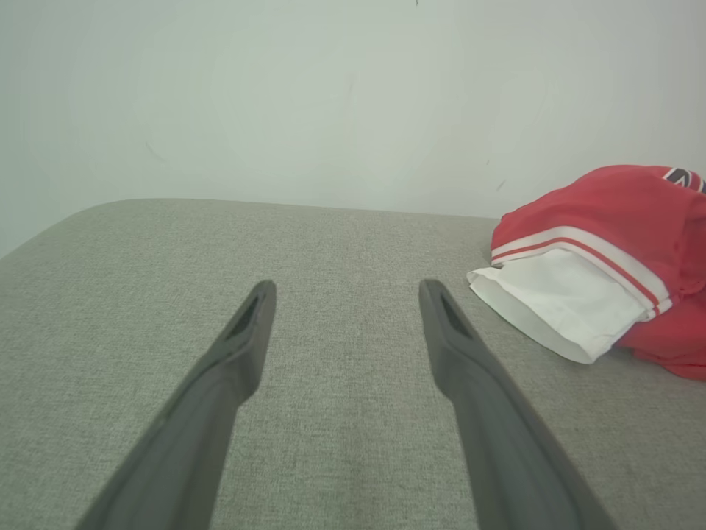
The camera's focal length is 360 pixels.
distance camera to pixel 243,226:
14.9 in
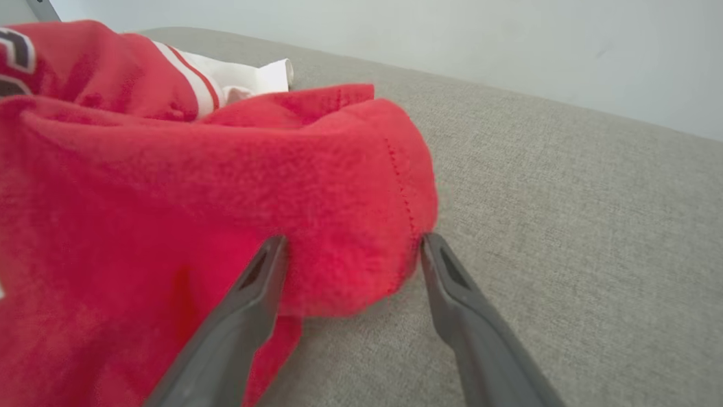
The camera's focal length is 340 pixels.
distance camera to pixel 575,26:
14.0 in
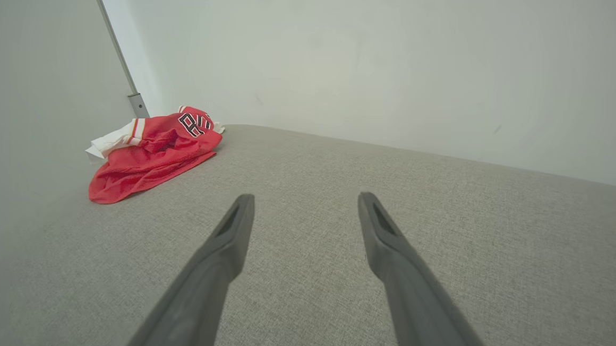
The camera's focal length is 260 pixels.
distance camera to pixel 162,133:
17.0 in
